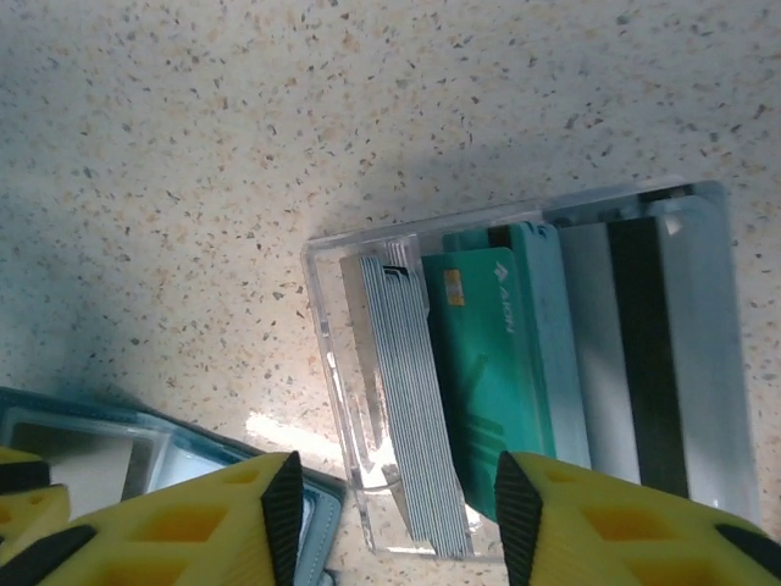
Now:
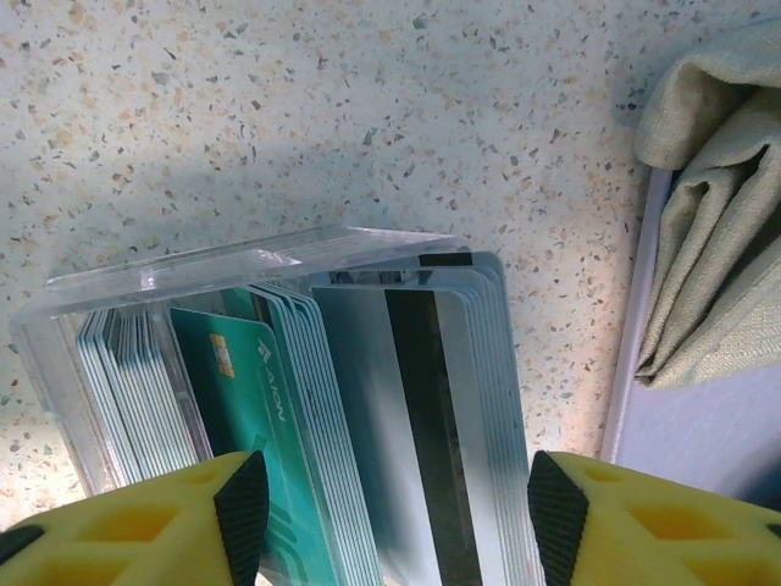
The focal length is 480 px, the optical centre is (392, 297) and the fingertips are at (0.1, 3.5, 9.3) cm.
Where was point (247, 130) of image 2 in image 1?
[466, 120]
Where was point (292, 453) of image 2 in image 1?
[516, 362]
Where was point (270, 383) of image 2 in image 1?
[503, 300]
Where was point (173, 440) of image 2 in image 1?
[421, 347]
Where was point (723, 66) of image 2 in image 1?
out of view
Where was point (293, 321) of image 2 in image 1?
[534, 240]
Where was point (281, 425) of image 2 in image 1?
[509, 337]
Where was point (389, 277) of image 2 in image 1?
[609, 216]
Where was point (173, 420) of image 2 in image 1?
[422, 330]
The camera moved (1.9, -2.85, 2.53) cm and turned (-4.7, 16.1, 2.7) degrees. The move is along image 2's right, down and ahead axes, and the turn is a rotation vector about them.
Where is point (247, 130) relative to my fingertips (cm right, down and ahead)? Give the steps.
In image 1: (466, 120)
Lens distortion: small
With the camera's turn undone = (466, 120) rotated by (4.7, -16.1, -2.7) degrees = (321, 74)
Shift in x = 321 − 247 = 74 px
Pixels from centre = 321 − 392 = -71 px
Depth = (focal length × move right − pixels from centre × move ahead) / shift = (480 × 1.9 − (-71) × 2.53) / 74 = (912 − (-179.63)) / 74 = 1091.63 / 74 = 14.8 cm
Right of the camera = (x − centre x) × depth / focal length = (247 − 392) × 14.8 / 480 = -4.5 cm
Down from the camera = (y − centre y) × depth / focal length = (130 − 297) × 14.8 / 480 = -5.1 cm
Offset = (right, down, depth) − fingertips = (-4.5, -5.1, 14.8) − (0.1, 3.5, 9.3) = (-4.6, -8.6, 5.5) cm
Between the fingers? no
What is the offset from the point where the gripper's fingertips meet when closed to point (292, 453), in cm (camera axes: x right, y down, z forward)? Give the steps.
In image 1: (516, 362)
Lens distortion: small
With the camera's turn undone = (516, 362) rotated by (4.7, -16.1, -2.7) degrees = (380, 318)
Shift in y = 318 − 453 = -135 px
Pixels from centre = 318 − 297 = 21 px
Depth = (focal length × move down − pixels from centre × move ahead) / shift = (480 × (-2.85) − 21 × 2.53) / (-135) = (-1368 − 53.13) / (-135) = -1421.13 / (-135) = 10.5 cm
Right of the camera = (x − centre x) × depth / focal length = (292 − 392) × 10.5 / 480 = -2.2 cm
Down from the camera = (y − centre y) × depth / focal length = (453 − 297) × 10.5 / 480 = 3.4 cm
Offset = (right, down, depth) − fingertips = (-2.2, 3.4, 10.5) − (0.1, 3.5, 9.3) = (-2.3, -0.1, 1.2) cm
Between the fingers? maybe
